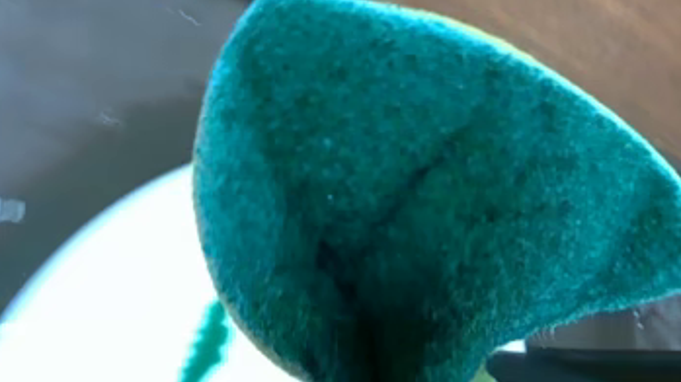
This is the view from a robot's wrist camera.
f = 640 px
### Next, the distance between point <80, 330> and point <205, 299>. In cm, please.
3.6

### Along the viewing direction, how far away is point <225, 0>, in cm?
20.8

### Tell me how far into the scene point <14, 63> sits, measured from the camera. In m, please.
0.177

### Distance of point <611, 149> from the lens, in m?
0.076

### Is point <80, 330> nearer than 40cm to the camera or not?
yes

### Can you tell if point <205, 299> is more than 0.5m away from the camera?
no

